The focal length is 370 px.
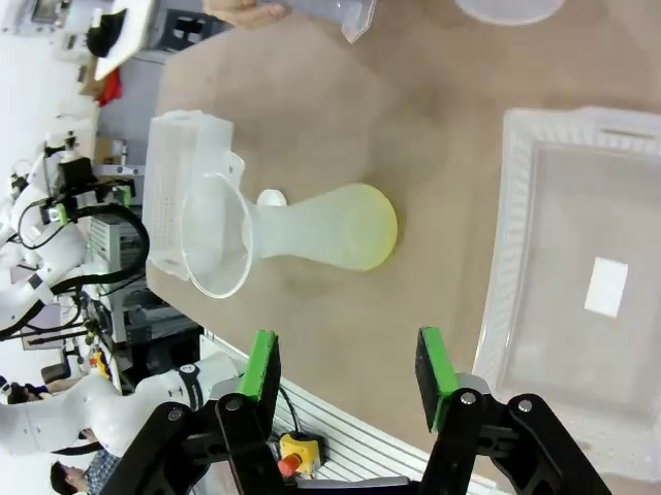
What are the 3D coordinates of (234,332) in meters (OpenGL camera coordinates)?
(-0.178, -0.146, -0.651)

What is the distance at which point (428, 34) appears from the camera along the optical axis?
0.377 m

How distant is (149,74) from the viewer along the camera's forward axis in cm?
292.8

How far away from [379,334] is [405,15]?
403 millimetres

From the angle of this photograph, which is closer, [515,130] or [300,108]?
[515,130]

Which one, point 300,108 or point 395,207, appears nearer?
point 395,207

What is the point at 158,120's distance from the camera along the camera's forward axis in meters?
0.653

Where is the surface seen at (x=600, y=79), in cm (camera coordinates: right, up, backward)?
(25.8, 16.7, -26.6)

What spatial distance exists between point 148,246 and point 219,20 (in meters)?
2.054

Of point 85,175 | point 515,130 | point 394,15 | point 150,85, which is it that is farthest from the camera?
point 150,85

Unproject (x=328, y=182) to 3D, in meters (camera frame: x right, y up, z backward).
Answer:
(-0.006, 0.093, -0.487)

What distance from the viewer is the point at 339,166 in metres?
0.475

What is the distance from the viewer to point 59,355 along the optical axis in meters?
3.430

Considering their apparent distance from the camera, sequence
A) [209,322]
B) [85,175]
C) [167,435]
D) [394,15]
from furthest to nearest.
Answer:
[209,322]
[85,175]
[394,15]
[167,435]

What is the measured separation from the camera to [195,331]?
231.0cm

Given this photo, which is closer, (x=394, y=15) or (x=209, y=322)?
(x=394, y=15)

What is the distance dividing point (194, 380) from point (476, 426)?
33.11 inches

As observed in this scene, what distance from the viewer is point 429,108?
15.29 inches

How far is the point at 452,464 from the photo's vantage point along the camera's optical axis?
0.258 ft

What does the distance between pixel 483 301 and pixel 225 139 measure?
48.5 centimetres

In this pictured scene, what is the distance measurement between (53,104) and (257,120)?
4.321 m

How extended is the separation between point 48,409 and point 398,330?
70.1 cm

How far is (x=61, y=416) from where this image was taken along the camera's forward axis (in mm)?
562
